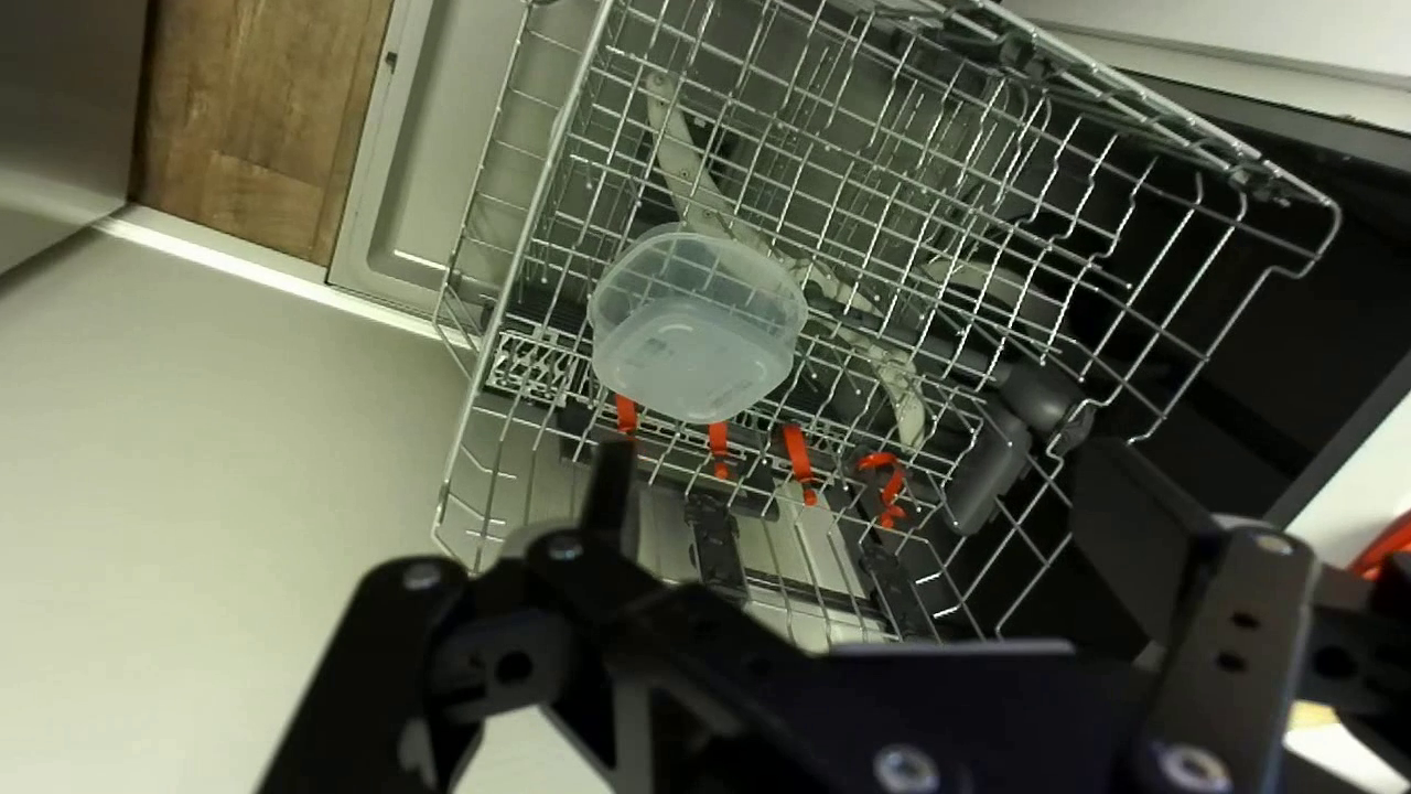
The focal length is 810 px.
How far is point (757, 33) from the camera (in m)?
0.653
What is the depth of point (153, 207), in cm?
112.5
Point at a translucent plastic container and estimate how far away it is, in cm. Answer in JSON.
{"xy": [698, 310], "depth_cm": 59.7}
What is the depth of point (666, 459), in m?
0.824
